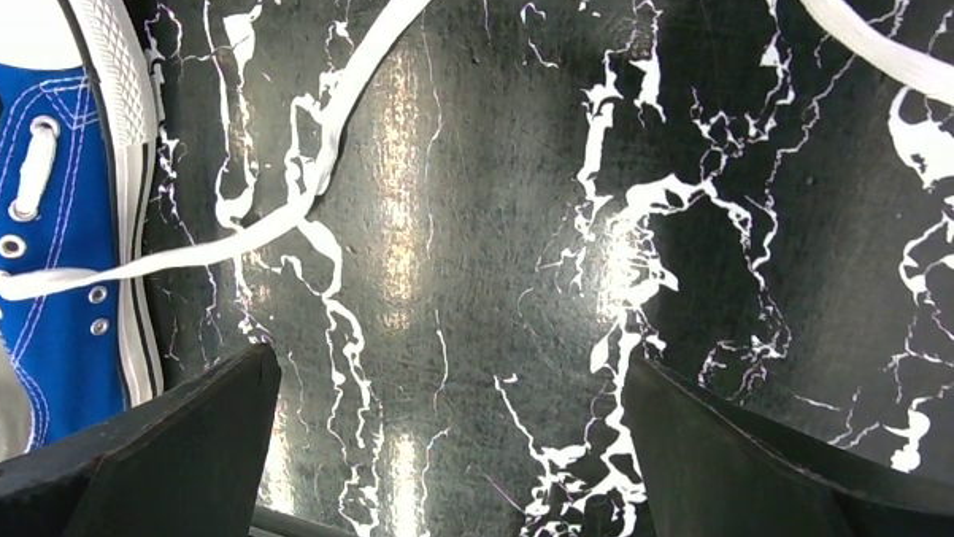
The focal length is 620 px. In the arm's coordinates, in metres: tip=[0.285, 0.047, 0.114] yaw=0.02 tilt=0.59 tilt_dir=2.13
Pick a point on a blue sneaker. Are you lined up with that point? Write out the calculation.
Blue sneaker: at (56, 113)
Spot straight below the gripper: (535, 247)
Error right in the image ≈ -0.179 m
Error up in the image ≈ 0.052 m
Image right, in the arm's axes = (cos(yaw), sin(yaw)) = (cos(0.02), sin(0.02)) = (1.000, 0.020)
Image up, in the arm's axes = (-sin(yaw), cos(yaw)) = (-0.020, 1.000)
Move = error right · image right + error up · image up = -0.179 · (1.000, 0.020) + 0.052 · (-0.020, 1.000) = (-0.180, 0.048) m
Target = tip + move = (0.285, 0.047) + (-0.180, 0.048) = (0.105, 0.095) m
Length of the move = √((-0.180)² + 0.048²) = 0.186 m
Lined up (within 0.02 m)? 0.186 ≥ 0.02, so no
